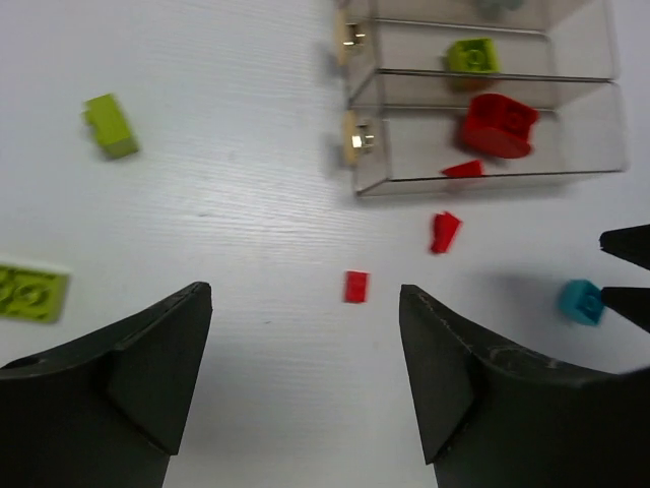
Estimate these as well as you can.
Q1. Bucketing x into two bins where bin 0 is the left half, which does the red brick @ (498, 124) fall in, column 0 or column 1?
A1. column 1

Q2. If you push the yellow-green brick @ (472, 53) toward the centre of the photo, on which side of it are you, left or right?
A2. right

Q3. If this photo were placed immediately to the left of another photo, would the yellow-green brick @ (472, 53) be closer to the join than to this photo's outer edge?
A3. yes

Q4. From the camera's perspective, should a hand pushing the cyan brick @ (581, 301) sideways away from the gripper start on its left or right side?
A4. left

